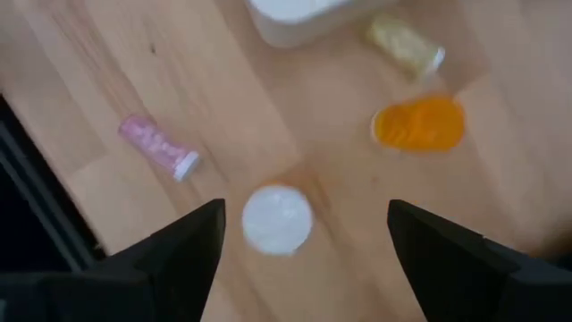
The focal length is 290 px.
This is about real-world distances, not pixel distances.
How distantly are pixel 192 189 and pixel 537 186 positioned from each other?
1.037 ft

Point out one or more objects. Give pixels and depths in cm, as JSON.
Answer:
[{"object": "white-capped bottle", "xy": [278, 219], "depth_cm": 18.7}, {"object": "pale yellowish bottle", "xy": [404, 45], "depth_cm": 24.0}, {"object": "orange bottle", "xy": [419, 123], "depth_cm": 19.9}, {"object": "pink bottle", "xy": [158, 148], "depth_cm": 22.8}]

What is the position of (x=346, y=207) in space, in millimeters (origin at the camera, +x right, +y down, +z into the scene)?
(54, 41, 258)

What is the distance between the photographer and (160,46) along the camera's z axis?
0.238 m

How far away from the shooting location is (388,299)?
0.873 ft

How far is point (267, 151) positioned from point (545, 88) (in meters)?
0.260

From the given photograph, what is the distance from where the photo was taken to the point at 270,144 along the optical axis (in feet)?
0.819

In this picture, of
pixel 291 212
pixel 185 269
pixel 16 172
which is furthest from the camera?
pixel 16 172

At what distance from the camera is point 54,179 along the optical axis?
0.792ft

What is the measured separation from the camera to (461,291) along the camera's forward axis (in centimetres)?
7.1

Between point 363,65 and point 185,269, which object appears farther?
point 363,65

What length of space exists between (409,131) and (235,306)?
0.207 meters

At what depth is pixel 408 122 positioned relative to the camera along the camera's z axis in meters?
0.206

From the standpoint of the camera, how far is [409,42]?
0.783 ft

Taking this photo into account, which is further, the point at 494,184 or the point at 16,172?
the point at 494,184

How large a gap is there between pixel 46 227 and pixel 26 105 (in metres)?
0.102

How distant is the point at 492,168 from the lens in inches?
10.41

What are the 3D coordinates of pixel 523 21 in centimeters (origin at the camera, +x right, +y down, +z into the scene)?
(21.3, -12.6, 25.7)
